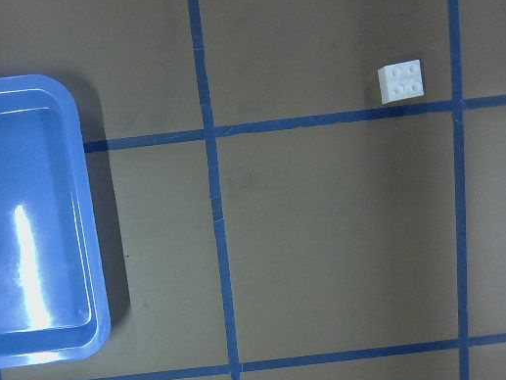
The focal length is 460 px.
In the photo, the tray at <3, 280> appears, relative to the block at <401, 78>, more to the left.
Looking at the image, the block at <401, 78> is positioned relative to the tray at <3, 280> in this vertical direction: up.
